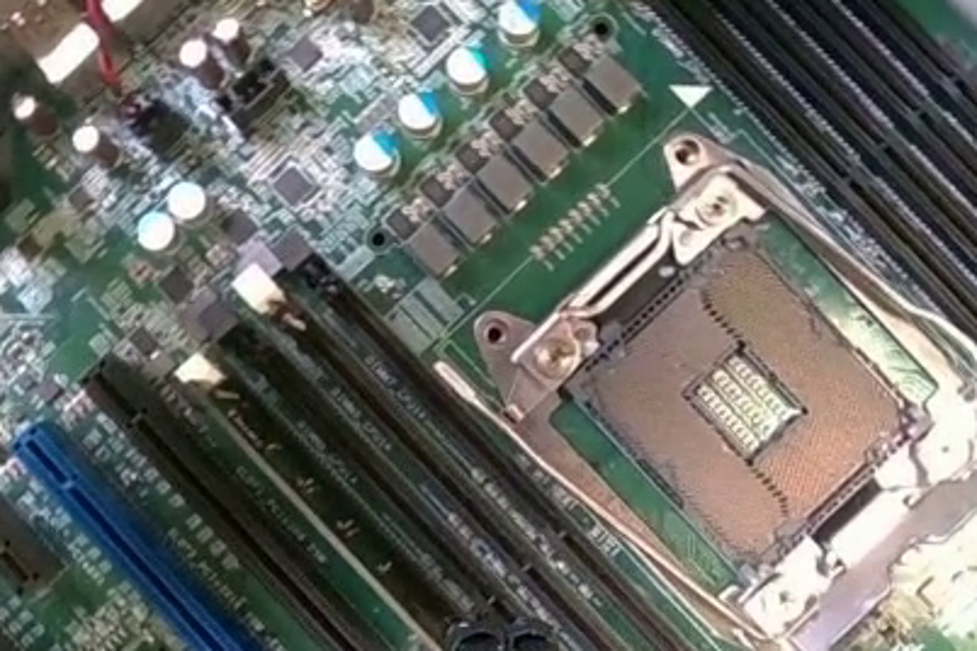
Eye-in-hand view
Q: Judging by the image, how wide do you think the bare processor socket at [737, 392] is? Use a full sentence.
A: For the bare processor socket at [737, 392], the width is 5.9 cm.
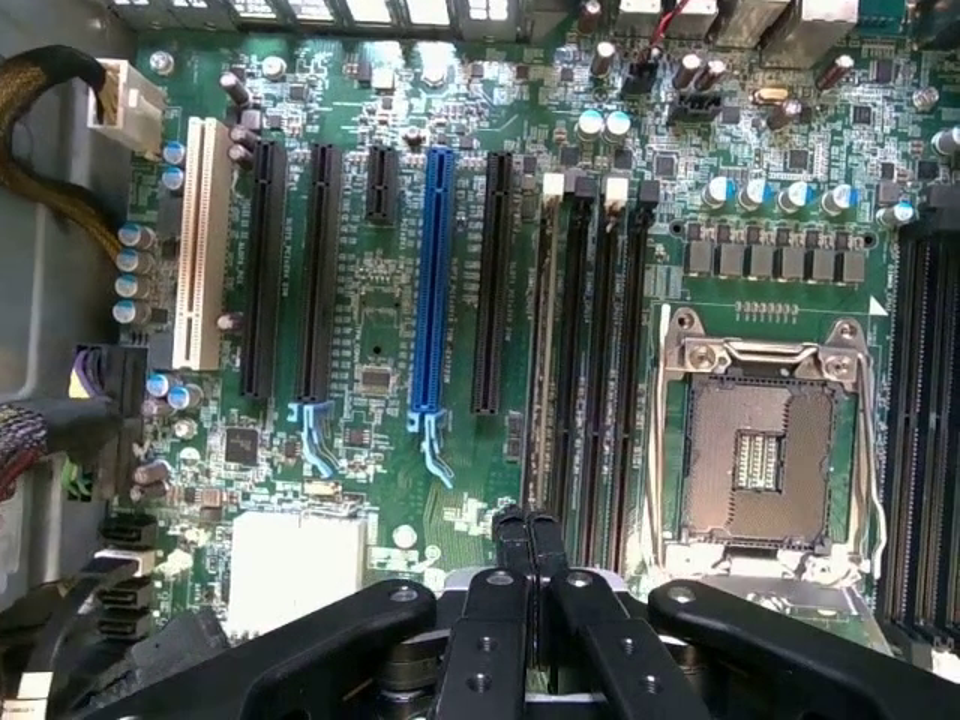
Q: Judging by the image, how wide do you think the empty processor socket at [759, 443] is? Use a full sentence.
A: For the empty processor socket at [759, 443], the width is 4.7 cm.
